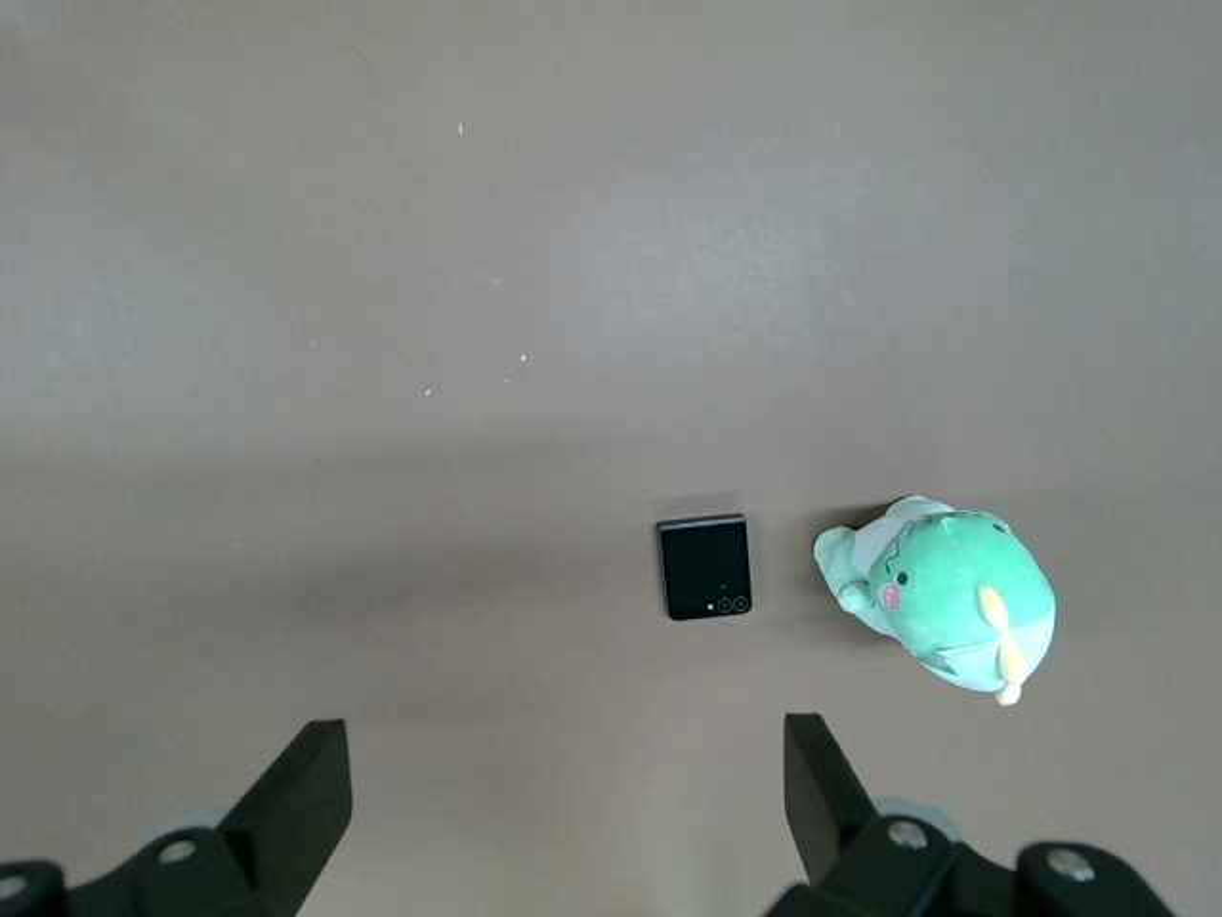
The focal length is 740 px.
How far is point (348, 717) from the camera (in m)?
0.64
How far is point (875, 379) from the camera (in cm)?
59.4
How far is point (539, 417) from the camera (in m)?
0.60
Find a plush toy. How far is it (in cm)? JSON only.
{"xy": [948, 595], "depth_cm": 44.0}
